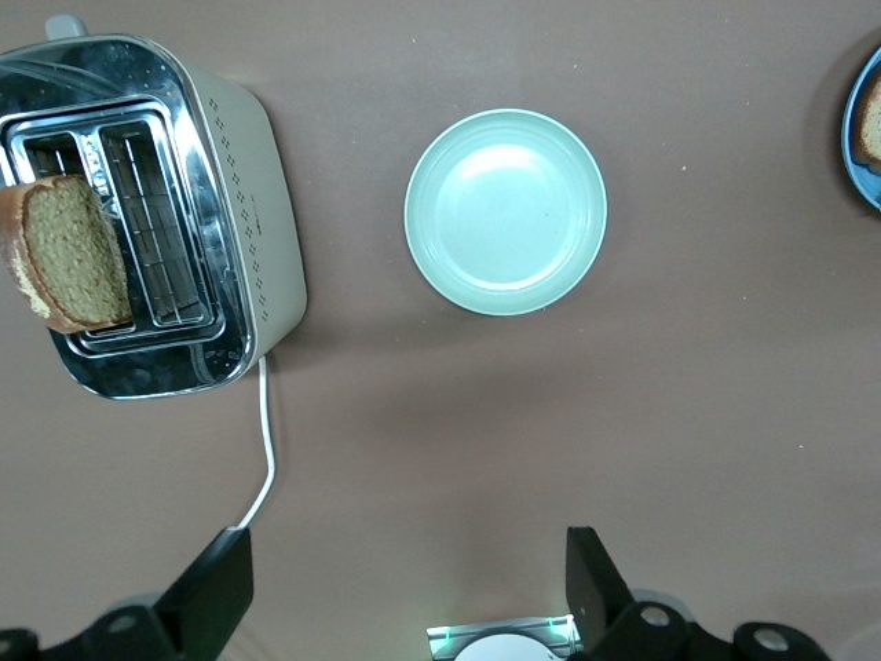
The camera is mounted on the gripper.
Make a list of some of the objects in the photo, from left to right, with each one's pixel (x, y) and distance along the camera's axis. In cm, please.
bread slice: [57, 244], 34.9 cm
silver toaster: [185, 163], 35.8 cm
mint green plate: [505, 210], 53.9 cm

